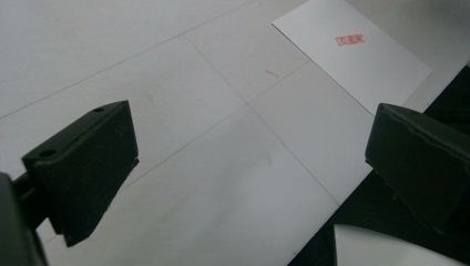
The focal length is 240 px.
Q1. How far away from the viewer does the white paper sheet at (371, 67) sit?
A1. 24.3 cm

